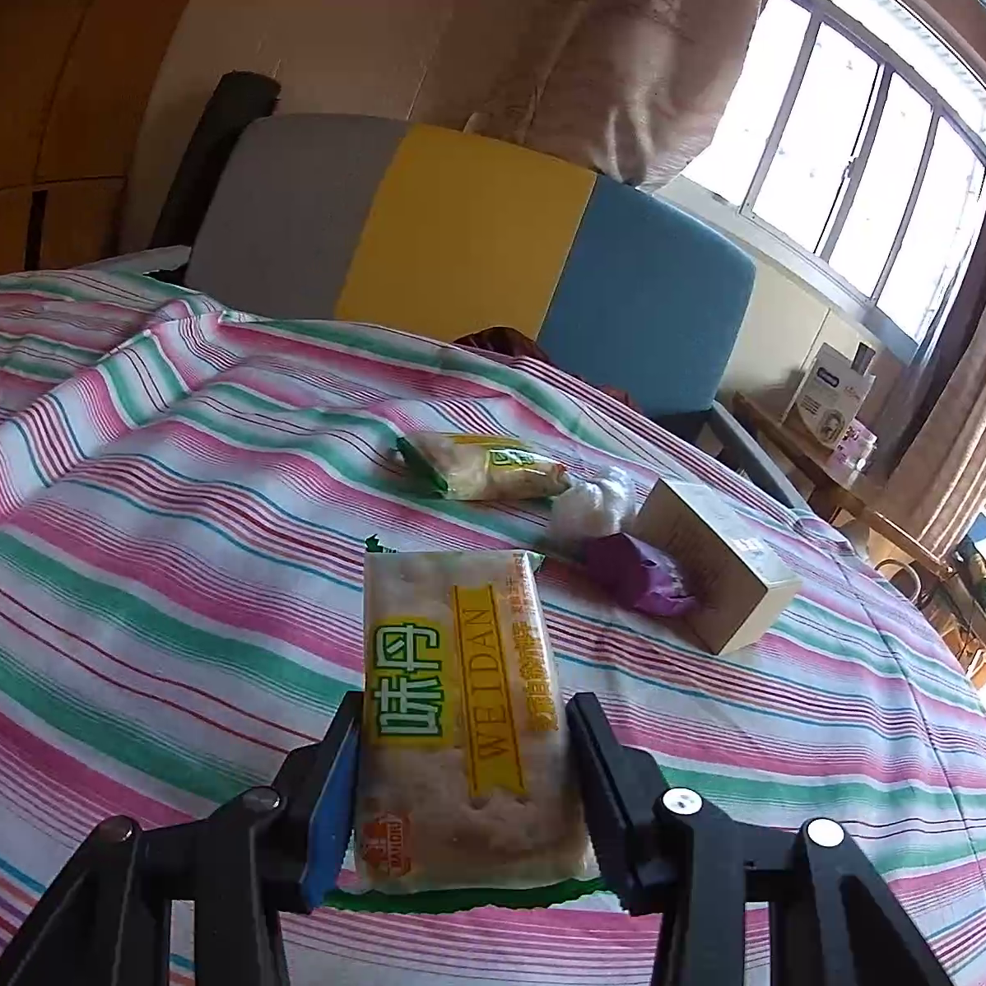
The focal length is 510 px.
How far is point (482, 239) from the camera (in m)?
0.78
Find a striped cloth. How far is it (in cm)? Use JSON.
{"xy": [107, 608], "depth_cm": 14.2}
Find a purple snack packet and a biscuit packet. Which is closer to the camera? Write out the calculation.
Purple snack packet: pixel (642, 578), depth ≈ 22.9 cm
Biscuit packet: pixel (468, 797), depth ≈ 9.4 cm
Compare the depths: 9.4 < 22.9
Answer: biscuit packet
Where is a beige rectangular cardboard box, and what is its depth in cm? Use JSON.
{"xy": [742, 585], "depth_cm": 23.9}
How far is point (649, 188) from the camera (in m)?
0.81
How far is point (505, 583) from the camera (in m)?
0.14
